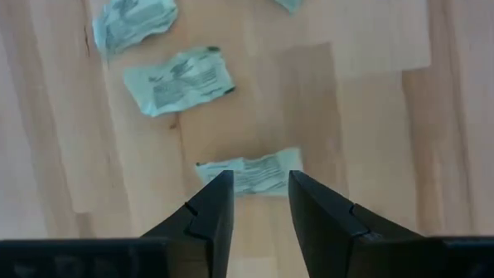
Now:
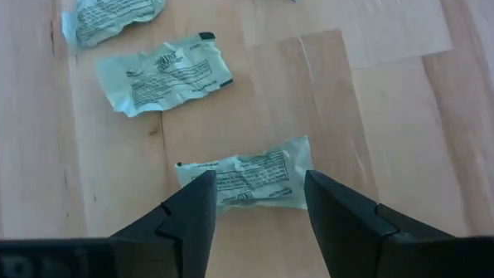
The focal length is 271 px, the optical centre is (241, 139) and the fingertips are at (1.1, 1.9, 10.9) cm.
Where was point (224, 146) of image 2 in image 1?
[227, 143]
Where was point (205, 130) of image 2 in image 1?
[212, 128]
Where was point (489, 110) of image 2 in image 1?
[453, 125]
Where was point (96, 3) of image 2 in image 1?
[120, 17]
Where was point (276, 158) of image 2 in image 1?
[272, 162]
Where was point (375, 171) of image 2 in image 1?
[348, 169]
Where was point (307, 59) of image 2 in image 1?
[299, 70]
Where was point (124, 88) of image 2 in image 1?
[147, 91]
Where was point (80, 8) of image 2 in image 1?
[107, 22]
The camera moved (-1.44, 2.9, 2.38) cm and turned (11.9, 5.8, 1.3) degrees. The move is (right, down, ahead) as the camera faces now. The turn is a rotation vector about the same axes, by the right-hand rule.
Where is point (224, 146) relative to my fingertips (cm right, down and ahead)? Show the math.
Match in image 1: (227, 143)
Lens distortion: small
With the camera's turn undone = (227, 143) rotated by (-11.9, -5.8, -1.3) degrees = (199, 201)
Disparity in y = 201 − 146 = 55 px
Pixels from centre = 201 − 139 = 62 px
Depth = (focal length × move down − pixels from centre × move ahead) ÷ disparity = (271 × 2.9 − 62 × 2.38) ÷ 55 = (785.9 − 147.56) ÷ 55 = 638.34 ÷ 55 = 11.6 cm
Right of the camera = (x − centre x) × depth ÷ focal length = (224 − 241) × 11.6 ÷ 271 = -0.7 cm
Down from the camera = (y − centre y) × depth ÷ focal length = (146 − 139) × 11.6 ÷ 271 = 0.3 cm
Offset = (right, down, depth) − fingertips = (-0.7, 0.3, 11.6) − (1.1, 1.9, 10.9) = (-1.8, -1.6, 0.7) cm
Is that point where the fingertips would close? maybe
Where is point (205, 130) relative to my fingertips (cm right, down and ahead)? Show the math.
Match in image 1: (212, 128)
Lens distortion: small
With the camera's turn undone = (212, 128) rotated by (-11.9, -5.8, -1.3) degrees = (184, 186)
Disparity in y = 186 − 130 = 56 px
Pixels from centre = 186 − 139 = 47 px
Depth = (focal length × move down − pixels from centre × move ahead) ÷ disparity = (271 × 2.9 − 47 × 2.38) ÷ 56 = (785.9 − 111.86) ÷ 56 = 674.04 ÷ 56 = 12.0 cm
Right of the camera = (x − centre x) × depth ÷ focal length = (205 − 241) × 12.0 ÷ 271 = -1.6 cm
Down from the camera = (y − centre y) × depth ÷ focal length = (130 − 139) × 12.0 ÷ 271 = -0.4 cm
Offset = (right, down, depth) − fingertips = (-1.6, -0.4, 12.0) − (1.1, 1.9, 10.9) = (-2.7, -2.3, 1.1) cm
Is that point where the fingertips would close? no
